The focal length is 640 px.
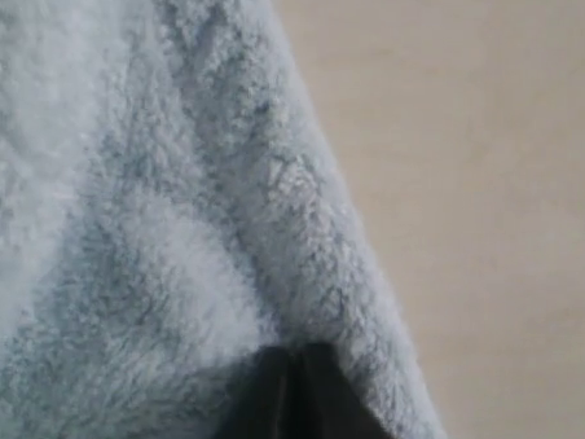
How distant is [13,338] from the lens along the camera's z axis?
0.361 ft

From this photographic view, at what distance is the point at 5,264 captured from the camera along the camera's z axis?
0.353ft

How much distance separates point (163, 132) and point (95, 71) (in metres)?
0.015

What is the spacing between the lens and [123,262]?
0.112 meters

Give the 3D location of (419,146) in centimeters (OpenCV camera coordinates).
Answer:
(2.3, -1.3, 11.6)

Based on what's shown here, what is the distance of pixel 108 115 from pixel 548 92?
0.258ft

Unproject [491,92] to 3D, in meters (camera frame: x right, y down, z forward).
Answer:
(0.036, -0.023, 0.116)

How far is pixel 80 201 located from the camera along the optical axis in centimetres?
11.2

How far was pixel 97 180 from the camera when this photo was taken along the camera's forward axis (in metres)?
0.113

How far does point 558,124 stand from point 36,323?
0.099 m

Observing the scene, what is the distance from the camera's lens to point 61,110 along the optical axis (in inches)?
4.32

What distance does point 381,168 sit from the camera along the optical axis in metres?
0.116

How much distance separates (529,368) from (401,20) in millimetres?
67

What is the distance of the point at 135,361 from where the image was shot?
0.111m

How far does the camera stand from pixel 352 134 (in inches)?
4.60

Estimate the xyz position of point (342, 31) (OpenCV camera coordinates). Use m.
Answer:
(0.009, -0.034, 0.117)

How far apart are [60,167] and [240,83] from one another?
34 millimetres

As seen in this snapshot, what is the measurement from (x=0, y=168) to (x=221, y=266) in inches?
1.57
